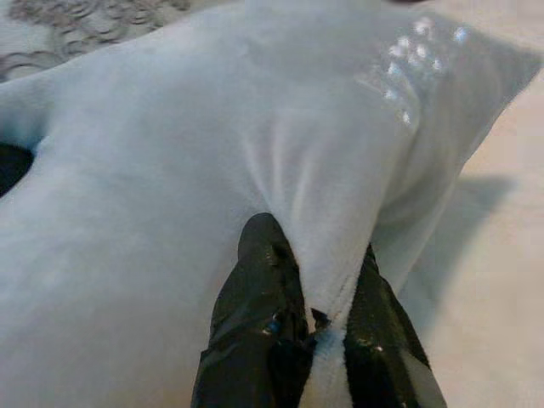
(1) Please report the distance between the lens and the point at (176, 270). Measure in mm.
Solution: It's 96 millimeters away.
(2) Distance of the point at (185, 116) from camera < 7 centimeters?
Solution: No
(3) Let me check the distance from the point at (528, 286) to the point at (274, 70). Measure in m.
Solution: Around 0.255 meters.
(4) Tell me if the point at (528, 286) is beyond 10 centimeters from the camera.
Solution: Yes
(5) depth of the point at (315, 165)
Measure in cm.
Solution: About 9.2 centimeters from the camera.
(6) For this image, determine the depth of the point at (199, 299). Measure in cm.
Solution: Depth: 9.2 centimeters.
